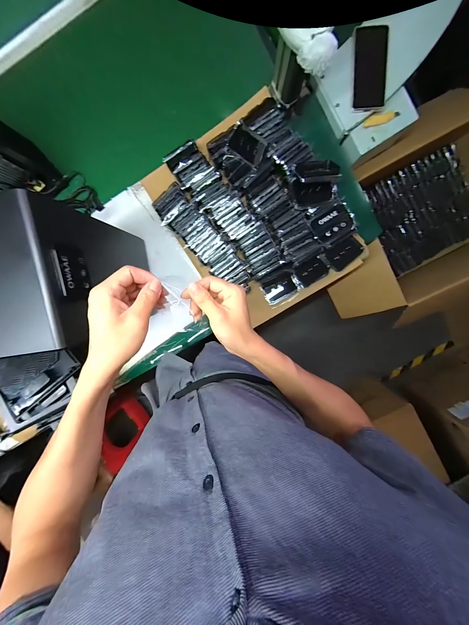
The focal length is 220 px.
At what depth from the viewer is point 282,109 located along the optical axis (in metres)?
0.495

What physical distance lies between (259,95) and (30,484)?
81.7 centimetres

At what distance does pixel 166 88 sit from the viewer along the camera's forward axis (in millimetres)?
553

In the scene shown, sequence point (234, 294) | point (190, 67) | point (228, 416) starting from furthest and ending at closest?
point (190, 67)
point (234, 294)
point (228, 416)

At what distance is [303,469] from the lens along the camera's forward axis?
192 mm

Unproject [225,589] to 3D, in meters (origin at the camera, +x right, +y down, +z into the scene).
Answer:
(-0.006, 0.173, 0.139)

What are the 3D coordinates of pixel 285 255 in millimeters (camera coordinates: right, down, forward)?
(125, -137, 538)

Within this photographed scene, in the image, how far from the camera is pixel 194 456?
22.6 centimetres

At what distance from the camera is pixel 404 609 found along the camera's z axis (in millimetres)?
127

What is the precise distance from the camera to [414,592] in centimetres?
13.1

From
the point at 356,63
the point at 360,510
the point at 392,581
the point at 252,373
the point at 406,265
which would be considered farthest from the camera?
the point at 406,265

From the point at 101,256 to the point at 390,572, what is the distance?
628 millimetres

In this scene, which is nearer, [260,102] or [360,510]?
[360,510]

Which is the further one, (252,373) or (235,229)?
(235,229)

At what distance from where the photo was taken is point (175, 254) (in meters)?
0.649

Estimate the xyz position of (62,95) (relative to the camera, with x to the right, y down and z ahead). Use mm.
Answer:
(-426, -536, 549)

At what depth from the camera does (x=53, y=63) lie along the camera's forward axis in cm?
52.3

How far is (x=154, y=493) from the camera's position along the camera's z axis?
20.5 centimetres

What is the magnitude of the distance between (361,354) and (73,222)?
55.83 inches

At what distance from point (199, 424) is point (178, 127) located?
0.724 m

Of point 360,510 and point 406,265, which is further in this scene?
point 406,265

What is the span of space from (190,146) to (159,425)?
22.53 inches

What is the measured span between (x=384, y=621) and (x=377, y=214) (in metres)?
1.027
